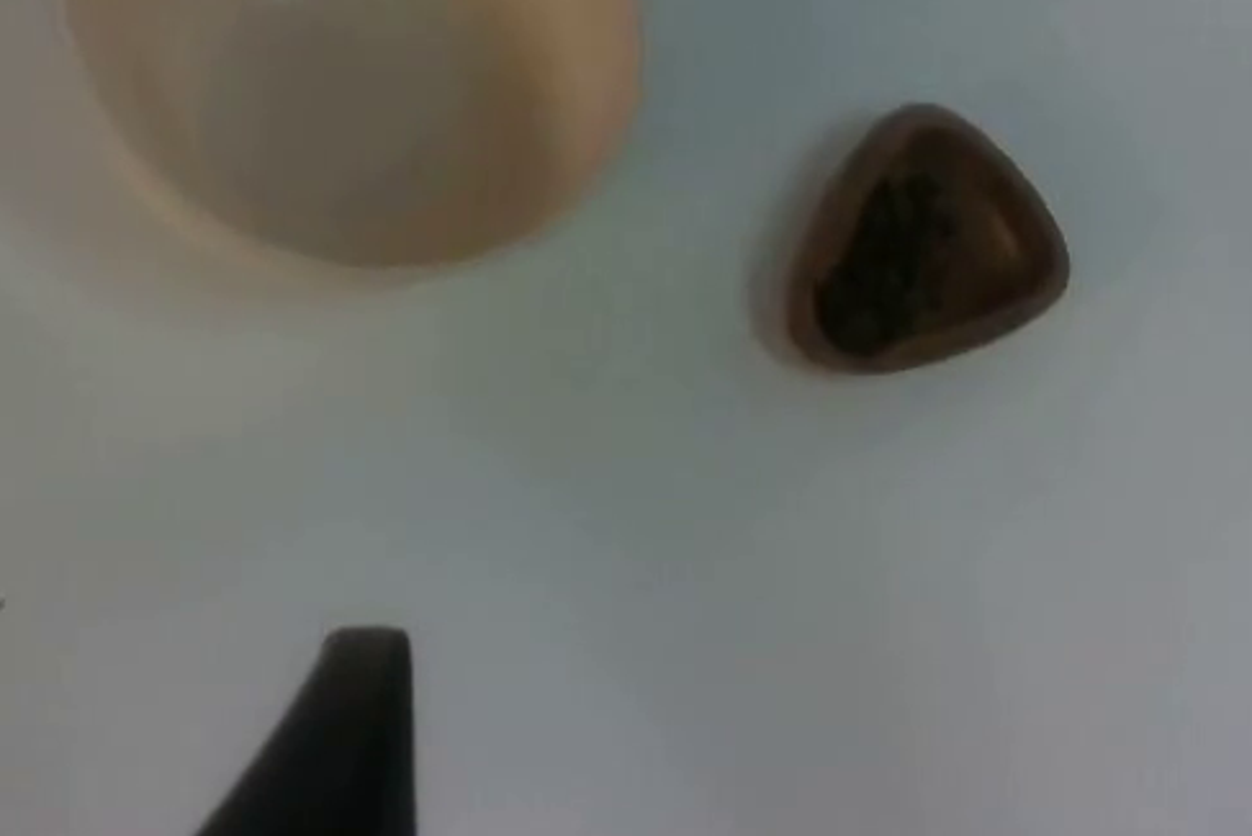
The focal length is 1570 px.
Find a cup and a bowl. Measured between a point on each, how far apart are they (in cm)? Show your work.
Cup: pixel (924, 237), depth ≈ 47.7 cm
Bowl: pixel (353, 6), depth ≈ 46.8 cm
Gap in the image plane ≈ 18.5 cm
Depth gap = 47.7 − 46.8 = 0.9 cm
Straight-line distance = √(gap in the image plane² + depth gap²) = √(18.5² + 0.9²) = 18.5 cm
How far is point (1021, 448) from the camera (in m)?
0.477
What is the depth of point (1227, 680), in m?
0.469
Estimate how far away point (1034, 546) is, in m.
0.467
